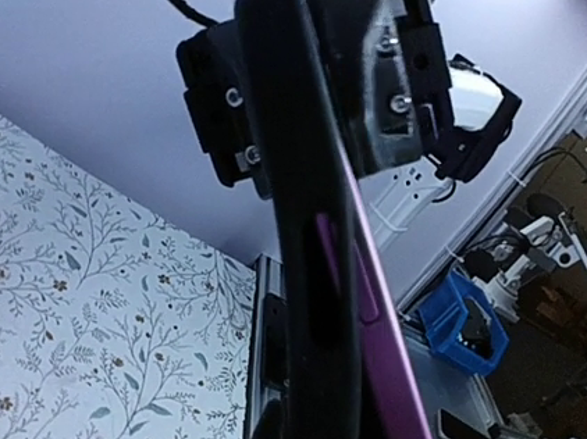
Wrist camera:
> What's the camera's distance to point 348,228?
I'd estimate 6.5 centimeters.
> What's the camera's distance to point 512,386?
I'd estimate 301.9 centimeters.
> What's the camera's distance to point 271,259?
I'd estimate 86.5 centimeters.
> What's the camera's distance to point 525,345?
I'd estimate 383.8 centimeters.
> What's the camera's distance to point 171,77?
I'd estimate 70.8 centimeters.
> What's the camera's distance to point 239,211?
I'd estimate 81.1 centimeters.
